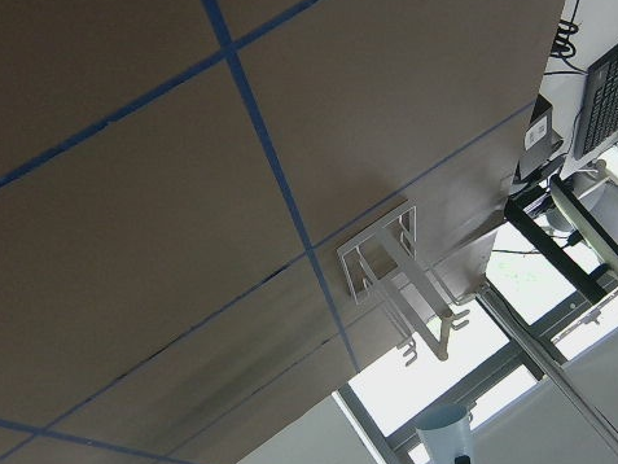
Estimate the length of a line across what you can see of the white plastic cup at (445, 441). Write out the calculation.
Physical size ≈ 7.0 cm
Edge pixels: (423, 443), (471, 439)
Apparent size = √((471 - 423)² + (443 - 439)²) = 48 px
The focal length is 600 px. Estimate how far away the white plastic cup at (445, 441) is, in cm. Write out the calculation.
Distance = focal length × physical size / apparent size = 600 × 7.0 / 48 = 87.5 cm
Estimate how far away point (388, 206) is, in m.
0.851
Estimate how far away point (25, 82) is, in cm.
37.5
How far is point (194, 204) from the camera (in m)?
0.574
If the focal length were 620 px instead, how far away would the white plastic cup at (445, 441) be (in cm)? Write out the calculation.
Distance = focal length × physical size / apparent size = 620 × 7.0 / 48 = 90.4 cm
